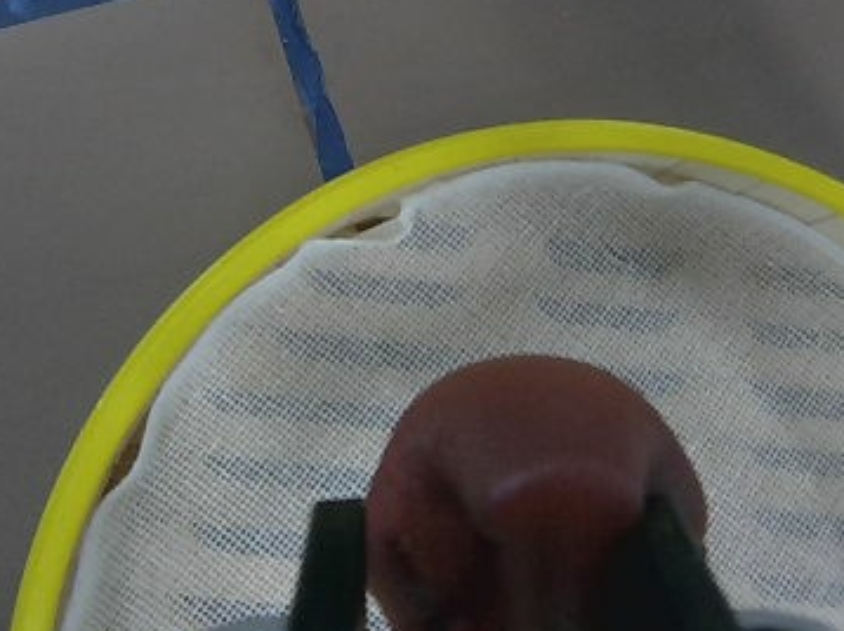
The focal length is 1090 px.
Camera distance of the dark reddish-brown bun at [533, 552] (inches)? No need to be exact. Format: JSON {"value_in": 6}
